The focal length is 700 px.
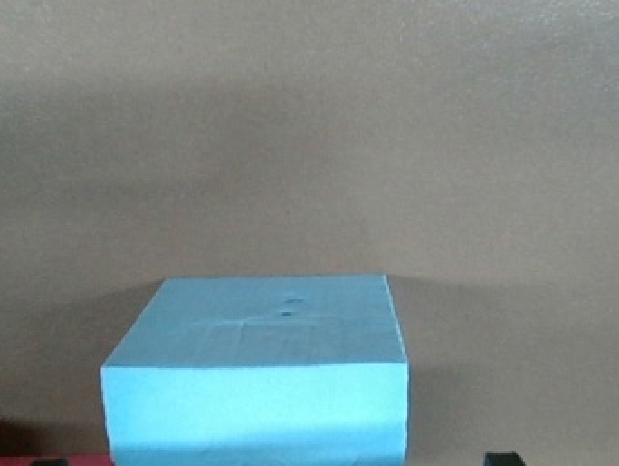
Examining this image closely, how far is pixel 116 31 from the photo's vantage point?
0.588ft

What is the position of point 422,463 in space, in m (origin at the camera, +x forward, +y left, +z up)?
(0.208, -0.033, -0.068)

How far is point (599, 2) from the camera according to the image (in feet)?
0.568

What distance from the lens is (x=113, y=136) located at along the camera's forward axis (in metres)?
0.186

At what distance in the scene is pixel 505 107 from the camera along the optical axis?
0.593ft

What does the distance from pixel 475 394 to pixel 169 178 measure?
0.105m

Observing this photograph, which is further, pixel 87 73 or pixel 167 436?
pixel 87 73

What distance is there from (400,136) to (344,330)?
0.186ft

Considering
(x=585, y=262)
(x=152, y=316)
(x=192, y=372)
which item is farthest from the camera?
(x=585, y=262)

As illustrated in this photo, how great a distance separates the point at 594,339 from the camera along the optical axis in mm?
196

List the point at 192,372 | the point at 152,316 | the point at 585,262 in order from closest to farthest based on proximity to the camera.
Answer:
the point at 192,372 < the point at 152,316 < the point at 585,262

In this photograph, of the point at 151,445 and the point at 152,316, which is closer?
the point at 151,445

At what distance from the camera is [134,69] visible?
0.182 metres

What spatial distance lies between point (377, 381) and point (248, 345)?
2.9 cm

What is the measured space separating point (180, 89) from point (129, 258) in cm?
4.9

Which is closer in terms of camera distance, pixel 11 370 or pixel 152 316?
pixel 152 316

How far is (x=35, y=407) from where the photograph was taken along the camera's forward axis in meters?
0.209

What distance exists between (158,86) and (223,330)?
0.068m

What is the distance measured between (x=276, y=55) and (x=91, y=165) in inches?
2.28

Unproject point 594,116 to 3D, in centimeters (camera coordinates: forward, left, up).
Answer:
(18.0, -7.5, 3.0)

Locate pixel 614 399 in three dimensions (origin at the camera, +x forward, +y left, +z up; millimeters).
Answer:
(200, -88, -48)

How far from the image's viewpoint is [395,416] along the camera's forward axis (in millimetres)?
140

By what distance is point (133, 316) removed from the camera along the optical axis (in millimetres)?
200
